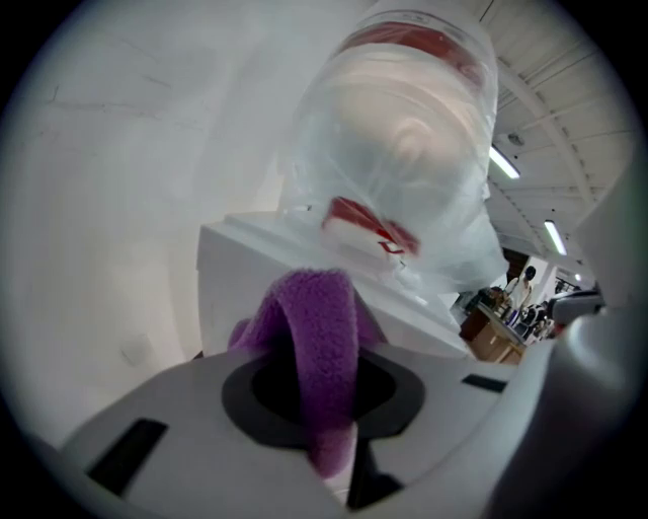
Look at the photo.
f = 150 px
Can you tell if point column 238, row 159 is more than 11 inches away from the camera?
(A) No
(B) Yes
(B) Yes
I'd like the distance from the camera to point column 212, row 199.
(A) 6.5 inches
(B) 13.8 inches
(B) 13.8 inches
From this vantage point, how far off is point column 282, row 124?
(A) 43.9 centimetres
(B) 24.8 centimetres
(A) 43.9 centimetres
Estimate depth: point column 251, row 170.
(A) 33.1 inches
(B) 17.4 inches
(B) 17.4 inches
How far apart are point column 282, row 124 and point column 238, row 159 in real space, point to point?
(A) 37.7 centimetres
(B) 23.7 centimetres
(B) 23.7 centimetres
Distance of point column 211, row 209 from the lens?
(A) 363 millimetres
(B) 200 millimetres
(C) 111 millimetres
(A) 363 millimetres
